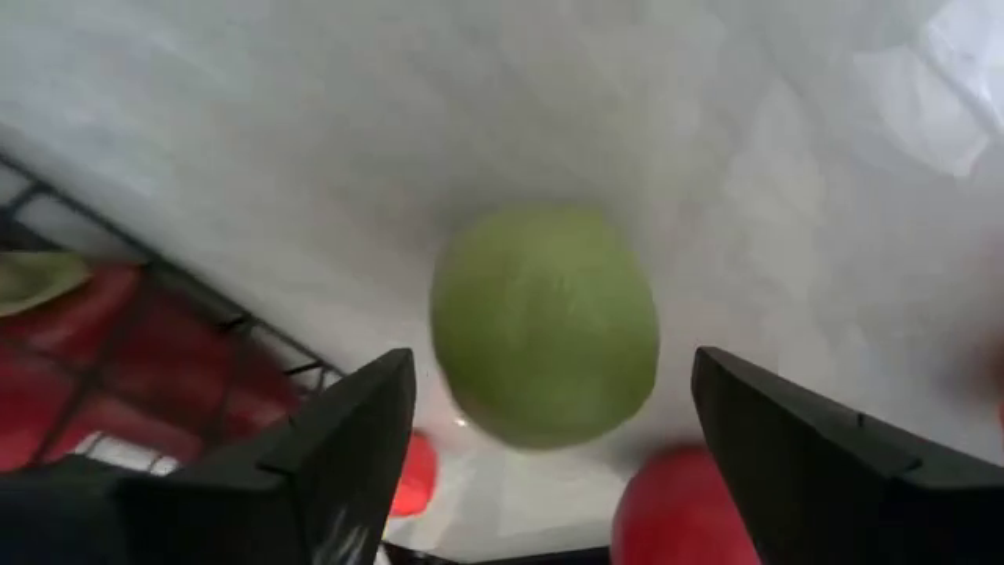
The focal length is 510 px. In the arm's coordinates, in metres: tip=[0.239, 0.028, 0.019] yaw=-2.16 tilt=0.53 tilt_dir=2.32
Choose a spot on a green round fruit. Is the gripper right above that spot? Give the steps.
Green round fruit: pixel (545, 327)
Going straight down, the gripper lands at: (563, 292)
Gap right in the image ≈ -0.004 m
Gap up in the image ≈ 0.029 m (as if seen from straight overhead; perspective puts the point's pixel below the landing spot)
Image right, in the arm's axes = (cos(yaw), sin(yaw)) = (cos(-2.16), sin(-2.16)) = (-0.556, -0.831)
Image up, in the arm's axes = (-sin(yaw), cos(yaw)) = (0.831, -0.556)
Move = gap right * image right + gap up * image up = -0.004 * (-0.556, -0.831) + 0.029 * (0.831, -0.556) = (0.026, -0.013) m
New position = tip + move = (0.239, 0.028) + (0.026, -0.013) = (0.265, 0.015) m
Distance to move = sqrt(0.026^2 + (-0.013)^2) = 0.029 m
Lined up (within 0.02 m)? 0.029 >= 0.02, so no
